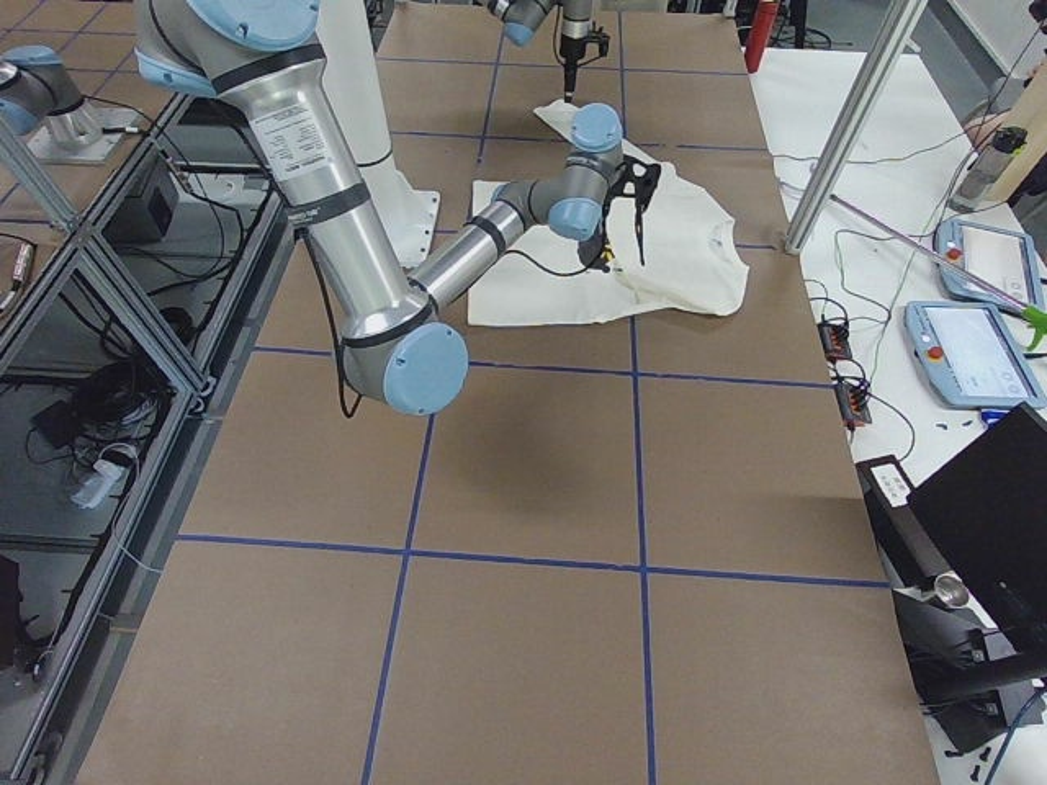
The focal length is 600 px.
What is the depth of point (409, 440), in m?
1.148
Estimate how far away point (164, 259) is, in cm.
244.9
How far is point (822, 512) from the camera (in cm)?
106.3
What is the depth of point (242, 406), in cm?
118.7
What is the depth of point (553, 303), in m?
1.349
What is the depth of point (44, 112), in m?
1.556
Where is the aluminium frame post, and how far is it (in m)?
(897, 26), 1.023 m
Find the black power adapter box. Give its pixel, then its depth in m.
(144, 218), 2.426 m
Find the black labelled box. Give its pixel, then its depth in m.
(912, 550), 1.073 m
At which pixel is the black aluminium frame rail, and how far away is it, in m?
(234, 252), 2.448 m
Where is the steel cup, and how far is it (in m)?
(948, 587), 1.066 m
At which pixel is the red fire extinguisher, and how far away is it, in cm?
(761, 28), 200.3 cm
